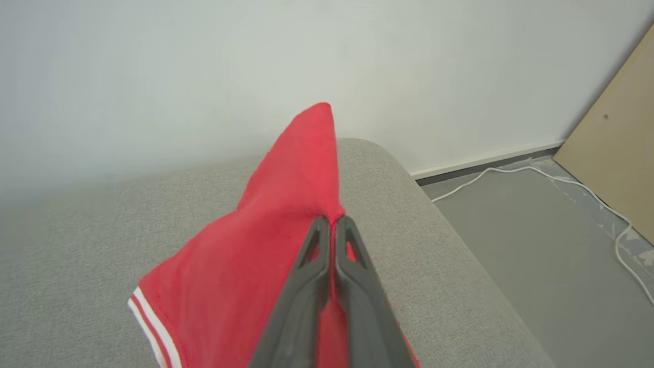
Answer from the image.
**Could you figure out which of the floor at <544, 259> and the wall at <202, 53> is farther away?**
the floor

